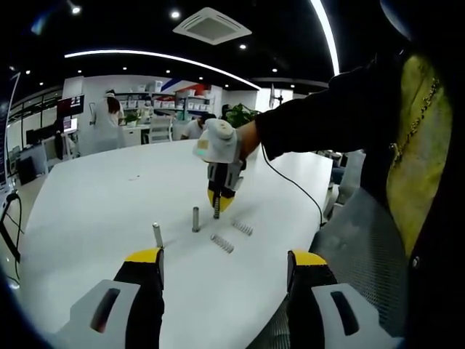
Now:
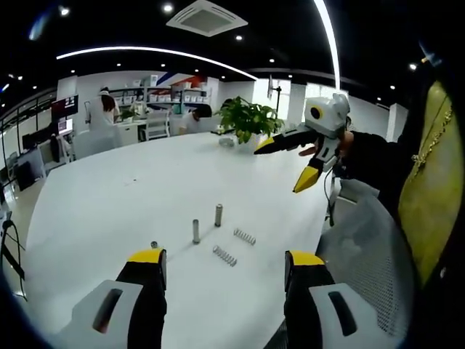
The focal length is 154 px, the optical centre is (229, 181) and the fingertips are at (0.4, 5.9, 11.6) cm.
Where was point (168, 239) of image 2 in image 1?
[169, 227]
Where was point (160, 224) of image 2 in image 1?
[161, 214]
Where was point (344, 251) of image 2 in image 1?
[337, 242]
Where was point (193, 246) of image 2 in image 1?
[192, 234]
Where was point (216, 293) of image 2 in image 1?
[213, 277]
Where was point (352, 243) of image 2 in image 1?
[344, 235]
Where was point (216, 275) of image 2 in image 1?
[214, 261]
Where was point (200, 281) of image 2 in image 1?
[197, 266]
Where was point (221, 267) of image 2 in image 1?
[218, 255]
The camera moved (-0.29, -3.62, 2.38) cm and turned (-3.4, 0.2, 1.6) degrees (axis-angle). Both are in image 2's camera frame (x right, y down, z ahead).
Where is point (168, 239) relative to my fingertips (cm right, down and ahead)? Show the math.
Match in image 1: (169, 227)
Lens distortion: too large to triangulate
Depth: about 28.8 cm
Right of the camera: about -12.5 cm
Down from the camera: about 12.2 cm
Offset = (right, down, depth) - fingertips = (-12.5, 12.2, 28.8) - (0.4, 5.9, 11.6) = (-12.9, 6.3, 17.2) cm
Would closing now pinch that exact spot? no
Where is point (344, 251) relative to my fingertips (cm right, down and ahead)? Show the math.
Match in image 1: (337, 242)
Lens distortion: too large to triangulate
Depth: about 21.7 cm
Right of the camera: about 23.0 cm
Down from the camera: about 14.0 cm
Offset = (right, down, depth) - fingertips = (23.0, 14.0, 21.7) - (0.4, 5.9, 11.6) = (22.6, 8.1, 10.1) cm
Would closing now pinch that exact spot? no
